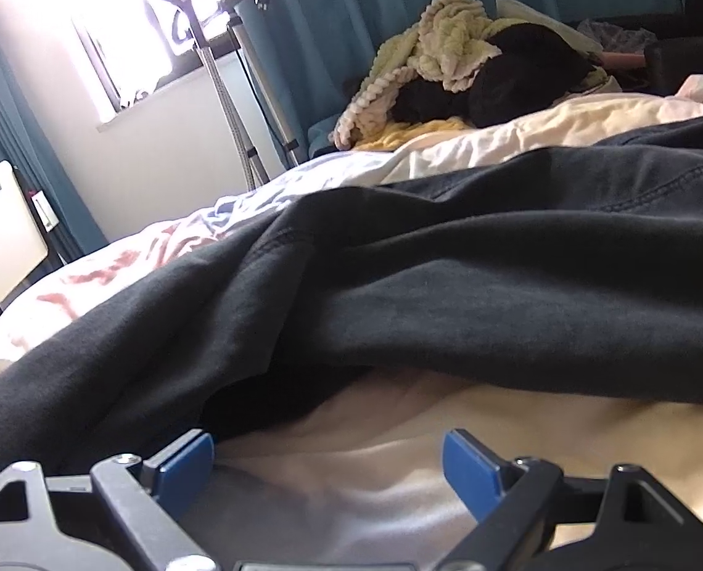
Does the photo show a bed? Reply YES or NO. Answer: YES.
